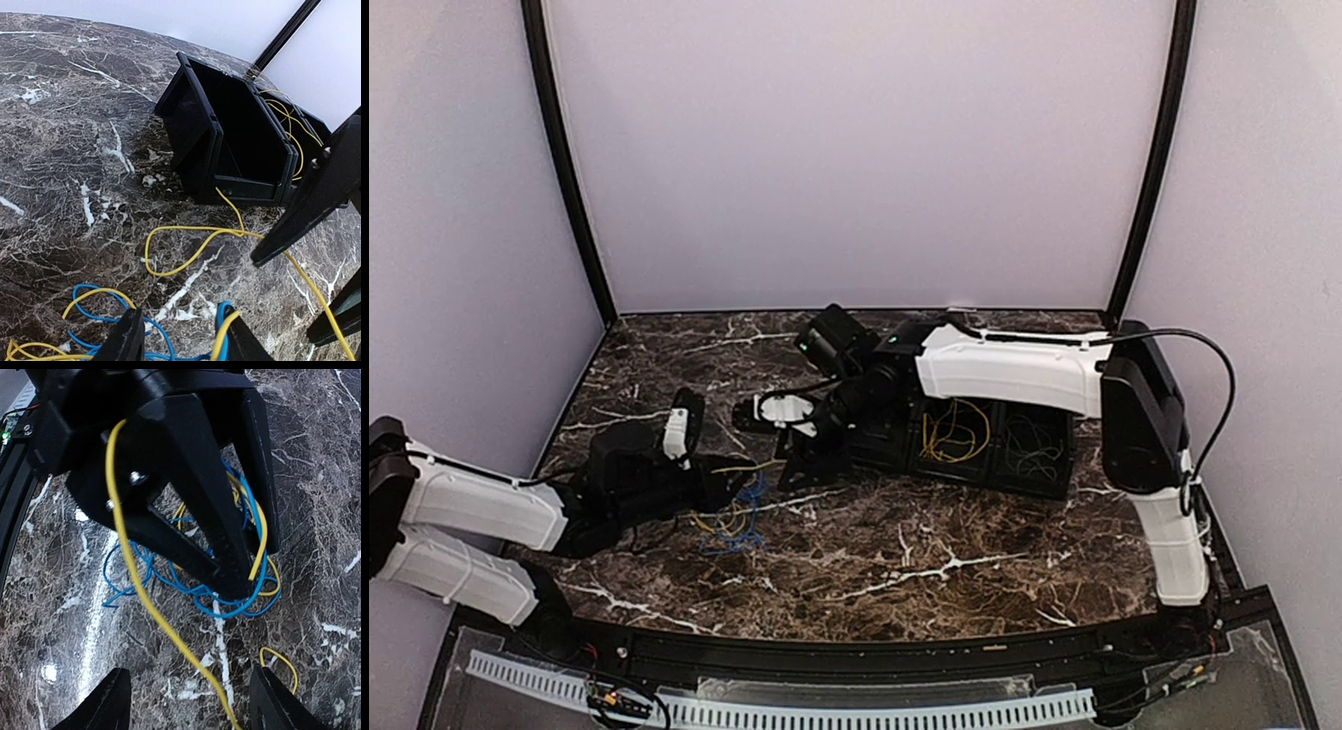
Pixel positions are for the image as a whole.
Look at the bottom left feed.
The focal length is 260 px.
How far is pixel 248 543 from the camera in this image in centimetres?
11.8

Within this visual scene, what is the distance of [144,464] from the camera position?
7.9cm

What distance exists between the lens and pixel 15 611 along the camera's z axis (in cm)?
20.7

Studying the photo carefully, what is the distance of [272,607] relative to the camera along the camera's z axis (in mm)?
197

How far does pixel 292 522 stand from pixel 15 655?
287 millimetres

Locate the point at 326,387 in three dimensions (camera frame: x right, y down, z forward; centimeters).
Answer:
(20.5, -23.1, 27.4)

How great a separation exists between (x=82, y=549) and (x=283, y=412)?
0.268 meters

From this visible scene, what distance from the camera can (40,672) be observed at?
0.190 metres

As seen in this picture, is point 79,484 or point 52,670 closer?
point 79,484

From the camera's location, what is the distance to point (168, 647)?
19.3 cm

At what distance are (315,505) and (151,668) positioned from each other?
207mm

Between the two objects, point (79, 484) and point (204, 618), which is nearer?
point (79, 484)

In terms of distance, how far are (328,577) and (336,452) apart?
14.7 cm

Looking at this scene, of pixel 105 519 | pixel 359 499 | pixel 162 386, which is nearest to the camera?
pixel 162 386

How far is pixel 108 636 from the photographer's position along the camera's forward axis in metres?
0.198

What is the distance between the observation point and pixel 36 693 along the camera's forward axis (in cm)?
18.4

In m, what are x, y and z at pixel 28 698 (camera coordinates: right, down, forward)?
(-0.142, 0.137, 0.183)
